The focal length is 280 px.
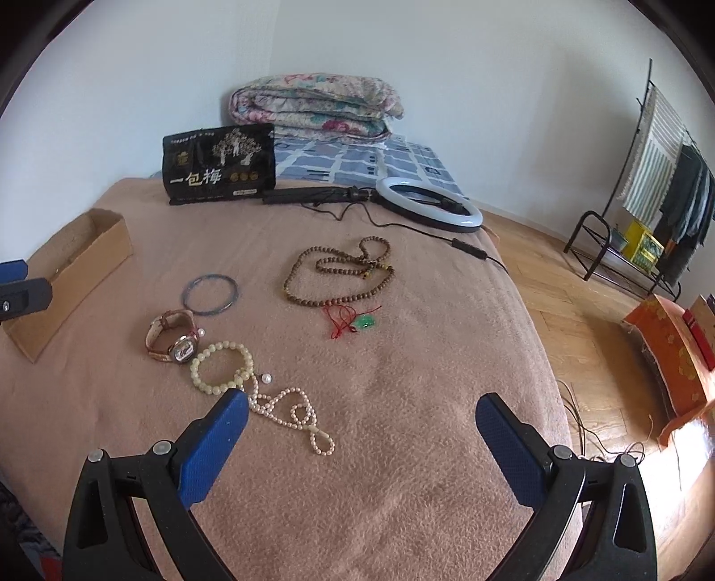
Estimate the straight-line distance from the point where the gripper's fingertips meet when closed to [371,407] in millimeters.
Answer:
111

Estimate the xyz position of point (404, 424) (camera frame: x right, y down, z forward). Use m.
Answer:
(0.038, 0.099, 0.221)

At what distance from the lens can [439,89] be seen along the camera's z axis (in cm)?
112.9

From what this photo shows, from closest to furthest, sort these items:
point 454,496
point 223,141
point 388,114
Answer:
point 454,496
point 223,141
point 388,114

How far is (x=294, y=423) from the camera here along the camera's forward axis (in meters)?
0.207

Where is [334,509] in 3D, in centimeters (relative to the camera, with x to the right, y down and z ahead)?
(-1.9, 14.6, 16.2)

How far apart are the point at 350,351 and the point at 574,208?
2.122 meters

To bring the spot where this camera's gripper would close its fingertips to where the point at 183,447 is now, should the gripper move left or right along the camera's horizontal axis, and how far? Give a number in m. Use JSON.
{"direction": "left", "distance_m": 0.055}

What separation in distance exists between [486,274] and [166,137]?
0.647m

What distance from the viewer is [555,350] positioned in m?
0.797

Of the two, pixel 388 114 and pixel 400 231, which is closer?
pixel 400 231

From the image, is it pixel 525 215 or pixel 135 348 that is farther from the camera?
pixel 525 215

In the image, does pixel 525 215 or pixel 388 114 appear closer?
pixel 388 114

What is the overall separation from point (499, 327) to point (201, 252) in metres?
0.424

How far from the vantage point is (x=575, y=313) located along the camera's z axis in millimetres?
982

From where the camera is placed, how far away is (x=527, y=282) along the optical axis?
1.079 meters

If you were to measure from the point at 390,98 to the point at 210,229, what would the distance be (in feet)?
3.062

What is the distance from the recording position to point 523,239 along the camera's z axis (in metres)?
1.427

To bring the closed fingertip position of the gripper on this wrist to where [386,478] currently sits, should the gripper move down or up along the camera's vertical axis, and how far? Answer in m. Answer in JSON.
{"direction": "down", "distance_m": 0.094}

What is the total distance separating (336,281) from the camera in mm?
338

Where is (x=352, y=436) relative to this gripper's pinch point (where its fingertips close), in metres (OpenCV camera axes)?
(-0.007, 0.067, 0.079)

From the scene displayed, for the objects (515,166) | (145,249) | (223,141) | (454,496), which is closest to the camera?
(454,496)

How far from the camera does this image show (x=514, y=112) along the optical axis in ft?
3.700

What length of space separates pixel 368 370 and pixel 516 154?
1.770m

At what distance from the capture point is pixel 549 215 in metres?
1.551

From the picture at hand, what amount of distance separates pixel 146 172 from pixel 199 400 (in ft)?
2.793

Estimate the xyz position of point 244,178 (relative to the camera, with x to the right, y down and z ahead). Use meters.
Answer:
(-0.221, -0.251, 0.450)
